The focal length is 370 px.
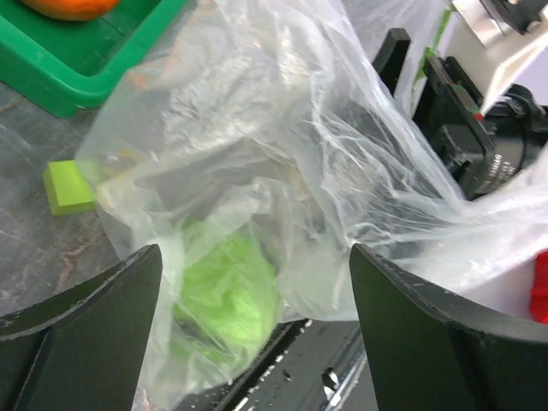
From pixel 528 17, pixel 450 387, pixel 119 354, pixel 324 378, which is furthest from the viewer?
pixel 324 378

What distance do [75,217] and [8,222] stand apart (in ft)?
0.111

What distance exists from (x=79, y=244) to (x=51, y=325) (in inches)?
6.33

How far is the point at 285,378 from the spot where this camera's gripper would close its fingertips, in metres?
0.174

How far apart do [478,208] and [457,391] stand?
0.425ft

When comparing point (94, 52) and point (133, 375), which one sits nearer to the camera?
point (133, 375)

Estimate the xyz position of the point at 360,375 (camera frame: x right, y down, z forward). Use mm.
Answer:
(77, 151, 329)

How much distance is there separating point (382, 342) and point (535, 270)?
2.248ft

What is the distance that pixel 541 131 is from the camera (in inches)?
8.22

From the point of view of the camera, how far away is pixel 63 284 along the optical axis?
0.669ft

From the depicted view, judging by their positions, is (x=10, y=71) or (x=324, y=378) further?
(x=324, y=378)

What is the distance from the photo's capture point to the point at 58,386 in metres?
0.071

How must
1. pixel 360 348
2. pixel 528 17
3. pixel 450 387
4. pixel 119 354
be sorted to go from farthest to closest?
1. pixel 360 348
2. pixel 528 17
3. pixel 119 354
4. pixel 450 387

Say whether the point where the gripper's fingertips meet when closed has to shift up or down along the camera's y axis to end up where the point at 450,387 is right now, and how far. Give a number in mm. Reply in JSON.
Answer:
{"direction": "down", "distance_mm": 17}

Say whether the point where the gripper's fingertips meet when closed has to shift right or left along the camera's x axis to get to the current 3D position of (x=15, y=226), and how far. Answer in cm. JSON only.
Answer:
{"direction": "left", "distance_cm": 13.4}

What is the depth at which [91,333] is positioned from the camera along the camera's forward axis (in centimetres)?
8.4

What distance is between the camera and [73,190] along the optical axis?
197mm

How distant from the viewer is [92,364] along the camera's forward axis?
8.5cm

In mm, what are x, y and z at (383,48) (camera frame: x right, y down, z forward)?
(74, -107, 254)

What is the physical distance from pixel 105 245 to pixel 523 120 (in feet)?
0.836

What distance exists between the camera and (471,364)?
0.216 feet

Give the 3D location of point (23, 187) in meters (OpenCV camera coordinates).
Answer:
(-0.142, -0.010, 0.203)

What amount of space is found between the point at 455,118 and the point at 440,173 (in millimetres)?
33

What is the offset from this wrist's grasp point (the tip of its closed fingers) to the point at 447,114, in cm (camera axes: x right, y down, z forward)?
(9.6, -6.6, 4.4)

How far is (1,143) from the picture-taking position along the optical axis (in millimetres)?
201

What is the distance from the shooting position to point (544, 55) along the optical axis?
0.602m

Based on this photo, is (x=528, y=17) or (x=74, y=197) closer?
(x=528, y=17)
